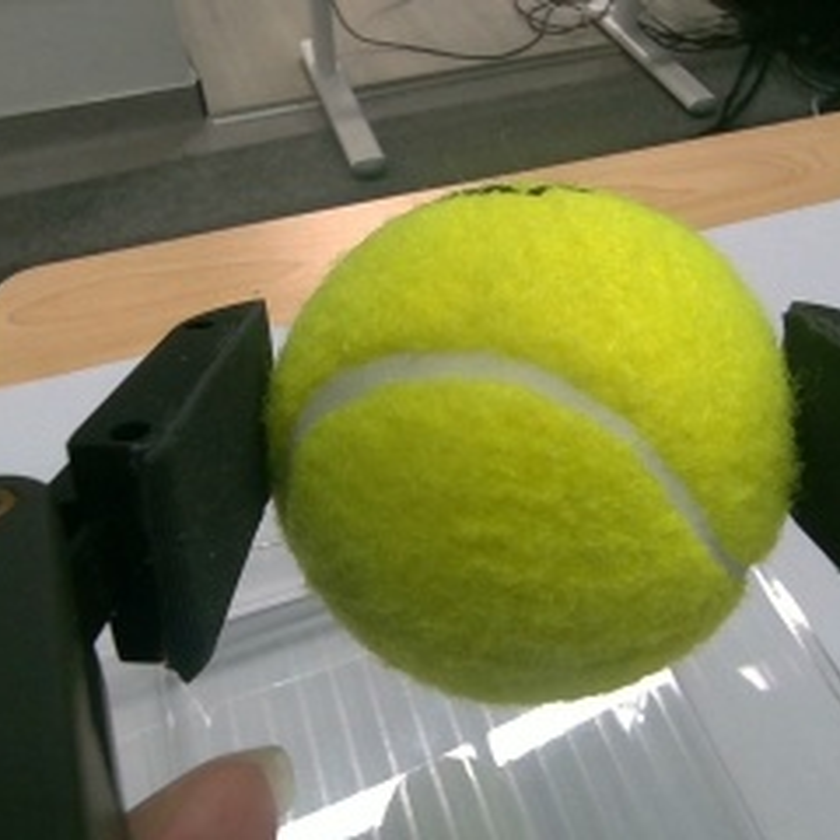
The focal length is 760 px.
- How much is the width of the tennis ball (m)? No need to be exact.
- 0.06 m
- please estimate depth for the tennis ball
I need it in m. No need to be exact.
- 0.07 m
